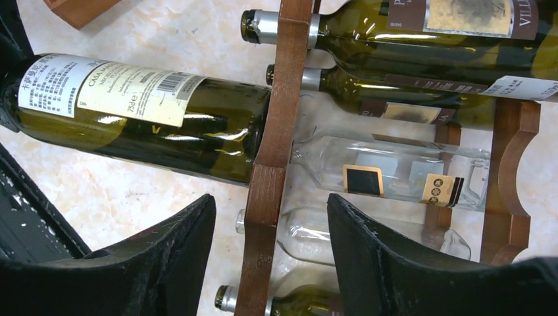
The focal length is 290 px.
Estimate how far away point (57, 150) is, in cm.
39.7
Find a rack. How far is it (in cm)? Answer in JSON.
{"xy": [506, 226], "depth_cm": 25.1}
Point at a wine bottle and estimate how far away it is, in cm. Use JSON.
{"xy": [303, 228], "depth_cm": 36.1}
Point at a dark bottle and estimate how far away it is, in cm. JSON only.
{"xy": [177, 121], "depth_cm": 17.8}
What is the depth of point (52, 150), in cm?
39.8
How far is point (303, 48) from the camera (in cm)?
14.8
